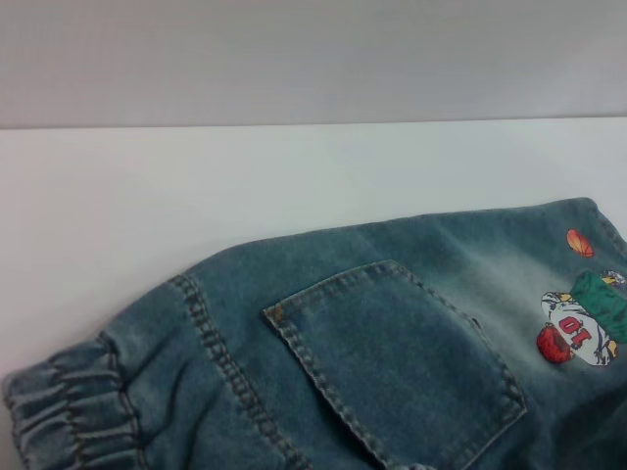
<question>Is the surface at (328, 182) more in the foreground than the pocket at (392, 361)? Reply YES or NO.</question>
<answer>NO</answer>
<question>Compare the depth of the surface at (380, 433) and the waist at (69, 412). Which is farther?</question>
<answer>surface at (380, 433)</answer>
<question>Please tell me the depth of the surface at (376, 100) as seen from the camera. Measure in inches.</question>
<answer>17.9</answer>
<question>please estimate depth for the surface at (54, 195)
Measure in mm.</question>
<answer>307</answer>
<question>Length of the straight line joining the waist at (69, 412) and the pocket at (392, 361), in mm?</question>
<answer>170</answer>
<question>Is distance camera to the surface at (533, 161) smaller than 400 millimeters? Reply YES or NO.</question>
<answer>NO</answer>
